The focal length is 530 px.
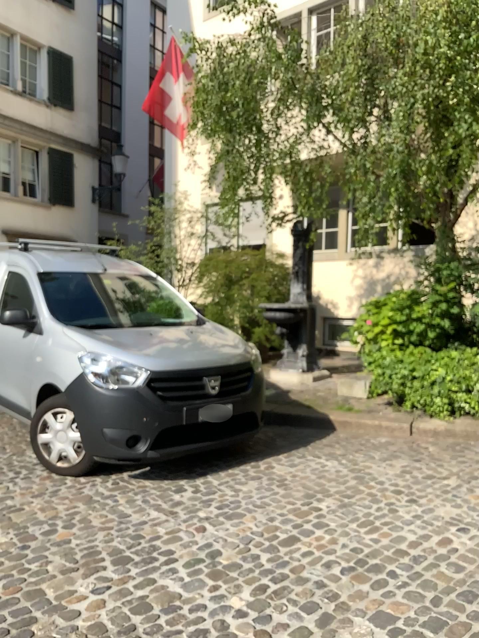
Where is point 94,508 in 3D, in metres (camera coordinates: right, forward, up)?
(-0.88, 3.22, -1.15)

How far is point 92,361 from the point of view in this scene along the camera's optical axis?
147 inches

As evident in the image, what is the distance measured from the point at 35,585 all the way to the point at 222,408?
2022 millimetres

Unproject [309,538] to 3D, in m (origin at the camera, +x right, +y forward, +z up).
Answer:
(0.36, 2.83, -1.17)

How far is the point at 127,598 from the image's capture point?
2.32m

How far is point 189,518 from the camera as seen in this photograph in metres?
3.08

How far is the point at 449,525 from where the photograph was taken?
117 inches

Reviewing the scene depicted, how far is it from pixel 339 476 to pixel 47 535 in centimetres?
194

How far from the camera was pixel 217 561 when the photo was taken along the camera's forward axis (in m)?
2.62

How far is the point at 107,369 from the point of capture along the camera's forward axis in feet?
12.3

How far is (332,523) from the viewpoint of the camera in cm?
300

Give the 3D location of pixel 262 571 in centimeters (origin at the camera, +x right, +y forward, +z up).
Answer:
(10, 252, -120)

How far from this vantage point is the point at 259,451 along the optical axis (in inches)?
172

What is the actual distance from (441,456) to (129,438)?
2447 mm

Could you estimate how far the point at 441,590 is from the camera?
7.72ft
